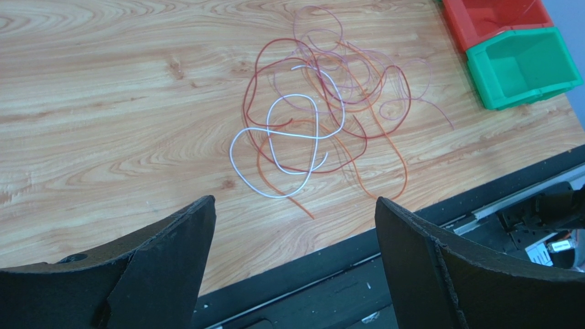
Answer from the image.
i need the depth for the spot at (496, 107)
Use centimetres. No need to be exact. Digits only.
52

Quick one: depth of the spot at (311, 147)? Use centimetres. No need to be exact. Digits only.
42

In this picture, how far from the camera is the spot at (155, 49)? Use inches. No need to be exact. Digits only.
15

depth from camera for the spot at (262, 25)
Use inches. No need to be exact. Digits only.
18

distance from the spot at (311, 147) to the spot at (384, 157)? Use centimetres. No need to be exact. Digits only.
12

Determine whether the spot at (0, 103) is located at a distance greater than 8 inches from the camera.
yes

